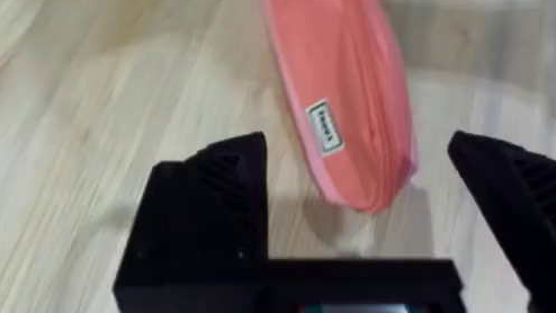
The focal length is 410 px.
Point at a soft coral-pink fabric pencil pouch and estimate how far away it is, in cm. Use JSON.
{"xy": [338, 52], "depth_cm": 26.3}
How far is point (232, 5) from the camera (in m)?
0.351
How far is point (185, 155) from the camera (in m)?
0.312
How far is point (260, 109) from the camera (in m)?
0.326
